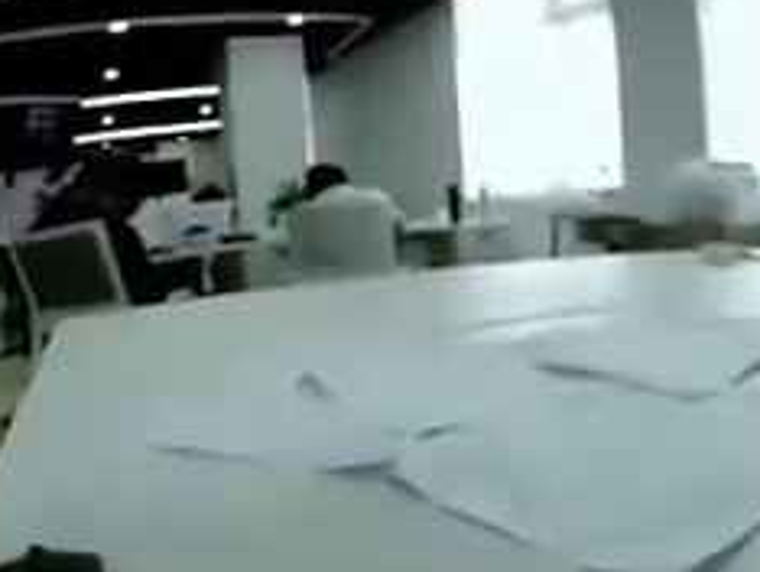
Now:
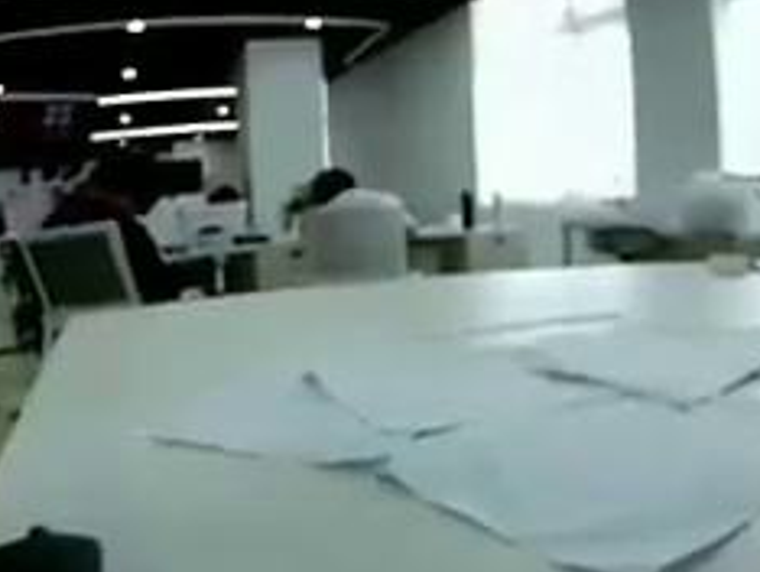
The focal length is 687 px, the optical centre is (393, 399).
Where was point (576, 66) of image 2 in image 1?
[560, 57]
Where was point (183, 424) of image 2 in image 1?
[181, 429]
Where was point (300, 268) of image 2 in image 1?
[287, 266]
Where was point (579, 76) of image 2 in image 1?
[563, 66]
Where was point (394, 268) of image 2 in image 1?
[383, 263]
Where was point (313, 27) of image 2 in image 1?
[295, 24]
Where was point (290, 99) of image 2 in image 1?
[273, 96]
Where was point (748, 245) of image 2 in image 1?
[737, 234]
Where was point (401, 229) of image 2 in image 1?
[389, 224]
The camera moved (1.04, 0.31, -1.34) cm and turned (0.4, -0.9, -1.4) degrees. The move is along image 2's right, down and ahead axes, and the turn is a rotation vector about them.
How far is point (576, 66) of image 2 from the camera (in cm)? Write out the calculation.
In image 1: (560, 57)
Lens distortion: too large to triangulate
Depth ≈ 383.5 cm
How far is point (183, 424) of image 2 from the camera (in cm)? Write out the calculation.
In image 1: (181, 429)
Lens distortion: too large to triangulate
Depth ≈ 50.5 cm
